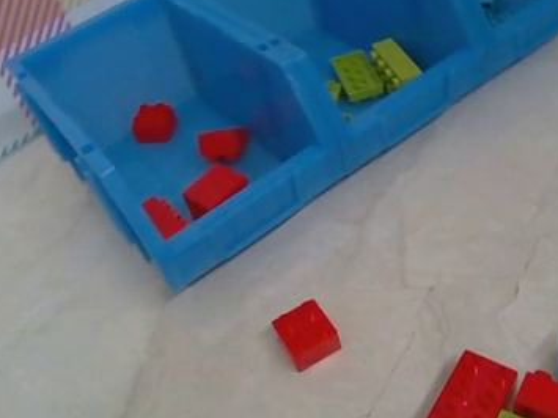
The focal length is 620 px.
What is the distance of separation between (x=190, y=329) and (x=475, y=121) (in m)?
0.284

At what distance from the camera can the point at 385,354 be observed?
0.376 metres

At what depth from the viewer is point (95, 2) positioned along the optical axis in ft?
2.150

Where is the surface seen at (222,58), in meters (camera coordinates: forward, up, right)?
(0.502, 0.121, -0.045)

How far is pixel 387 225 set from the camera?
1.474 feet

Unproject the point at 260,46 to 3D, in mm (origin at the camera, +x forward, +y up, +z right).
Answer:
(443, 116, -13)

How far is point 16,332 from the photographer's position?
17.97 inches

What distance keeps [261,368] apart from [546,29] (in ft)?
1.250

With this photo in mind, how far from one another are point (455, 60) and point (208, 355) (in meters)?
0.292

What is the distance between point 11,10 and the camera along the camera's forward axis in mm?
603

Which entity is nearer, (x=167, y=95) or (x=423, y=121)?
(x=423, y=121)

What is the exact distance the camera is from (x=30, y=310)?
469 mm

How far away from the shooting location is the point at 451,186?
462 millimetres

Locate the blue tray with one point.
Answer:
(238,236)

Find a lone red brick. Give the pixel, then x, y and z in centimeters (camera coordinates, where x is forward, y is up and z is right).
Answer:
[307,332], at (37.6, -7.6, 1.8)

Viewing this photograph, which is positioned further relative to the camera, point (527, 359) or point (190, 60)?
point (190, 60)

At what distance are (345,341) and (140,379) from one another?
0.135m

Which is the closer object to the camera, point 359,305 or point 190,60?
point 359,305

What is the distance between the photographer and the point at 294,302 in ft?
1.375
